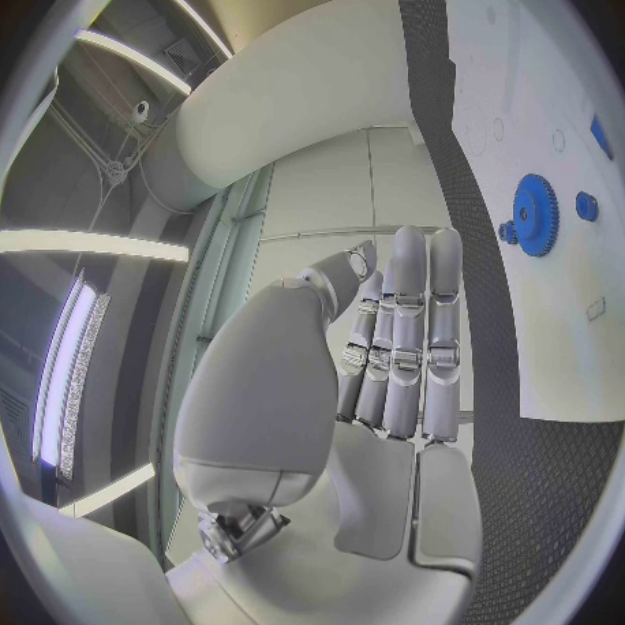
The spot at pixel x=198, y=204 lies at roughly 1.774 meters from the camera.
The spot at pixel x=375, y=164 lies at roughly 1.248 meters from the camera.
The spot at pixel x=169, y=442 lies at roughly 1.276 meters from the camera.
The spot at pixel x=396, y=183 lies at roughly 1.147 meters from the camera.
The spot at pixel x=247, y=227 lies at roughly 2.100 meters from the camera.
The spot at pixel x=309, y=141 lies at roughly 1.162 meters from the camera.
